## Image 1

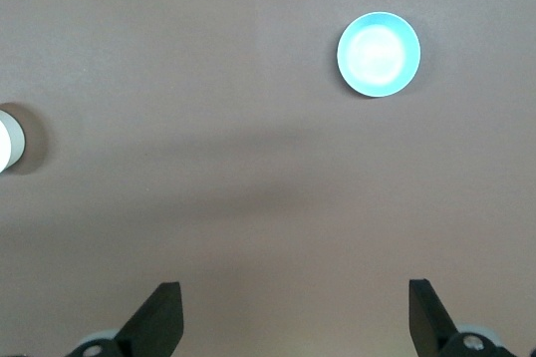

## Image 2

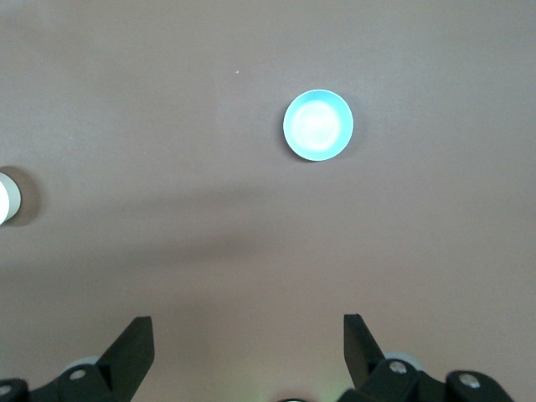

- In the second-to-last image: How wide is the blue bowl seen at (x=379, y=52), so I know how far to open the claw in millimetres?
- My estimate is 127 millimeters.
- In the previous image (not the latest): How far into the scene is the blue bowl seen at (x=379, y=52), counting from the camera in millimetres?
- About 595 millimeters.
